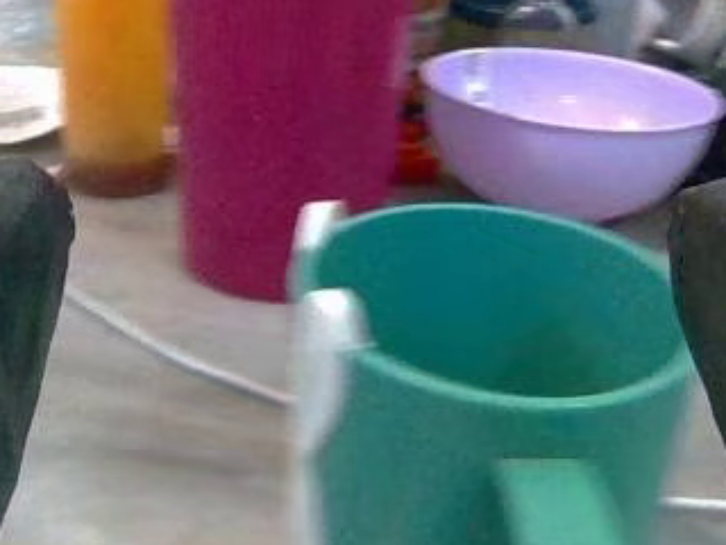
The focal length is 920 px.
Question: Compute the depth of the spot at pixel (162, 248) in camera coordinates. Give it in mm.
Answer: 395

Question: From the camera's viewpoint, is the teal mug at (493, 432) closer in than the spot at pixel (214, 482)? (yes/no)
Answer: Yes.

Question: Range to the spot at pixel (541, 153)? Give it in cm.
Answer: 39.6

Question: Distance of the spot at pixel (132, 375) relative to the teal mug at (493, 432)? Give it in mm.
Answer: 180

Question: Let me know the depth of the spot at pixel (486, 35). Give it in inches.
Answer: 20.5

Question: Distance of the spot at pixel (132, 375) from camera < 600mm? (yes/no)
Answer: Yes.

